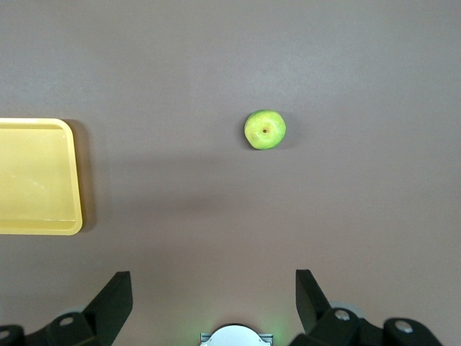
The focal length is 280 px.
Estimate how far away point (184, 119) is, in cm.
59.6
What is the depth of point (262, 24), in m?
0.55
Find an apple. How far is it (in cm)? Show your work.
Location: (264, 125)
Edges: (244, 129), (285, 129)
Span in the image = 285 − 244 = 41 px
Real span ≈ 7.9 cm
Distance = focal length × real span ÷ span in the image = 280 × 7.9 ÷ 41 = 54.0 cm
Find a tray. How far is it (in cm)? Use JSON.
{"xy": [39, 180], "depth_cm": 63.3}
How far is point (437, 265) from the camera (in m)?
0.65
